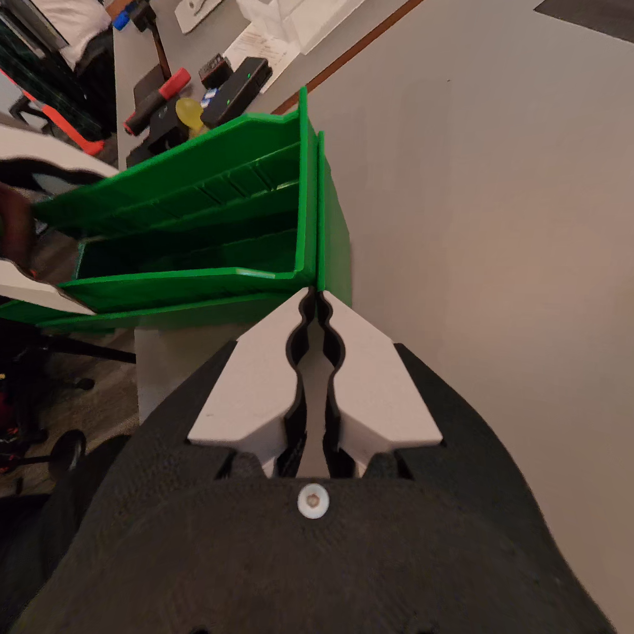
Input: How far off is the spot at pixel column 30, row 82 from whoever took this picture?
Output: Estimated at 124.7 cm.
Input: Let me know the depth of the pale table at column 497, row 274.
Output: It's roughly 20.2 cm from the lens.
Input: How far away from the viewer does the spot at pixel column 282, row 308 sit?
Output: Its depth is about 11.3 cm.
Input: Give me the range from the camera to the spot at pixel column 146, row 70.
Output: Roughly 69.5 cm from the viewpoint.
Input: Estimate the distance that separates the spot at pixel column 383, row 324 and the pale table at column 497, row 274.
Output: The distance is about 9.3 cm.
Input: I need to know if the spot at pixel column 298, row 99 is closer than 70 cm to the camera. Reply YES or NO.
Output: YES
